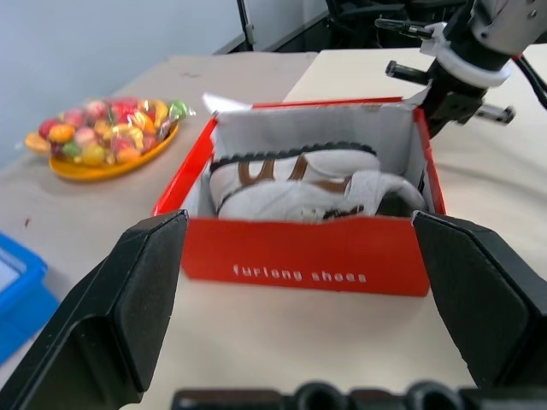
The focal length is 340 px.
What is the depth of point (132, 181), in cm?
42.3
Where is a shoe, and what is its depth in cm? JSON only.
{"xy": [299, 201], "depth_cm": 25.0}
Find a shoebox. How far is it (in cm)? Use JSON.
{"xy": [354, 254], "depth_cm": 22.9}
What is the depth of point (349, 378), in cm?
21.4
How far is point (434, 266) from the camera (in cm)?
8.9
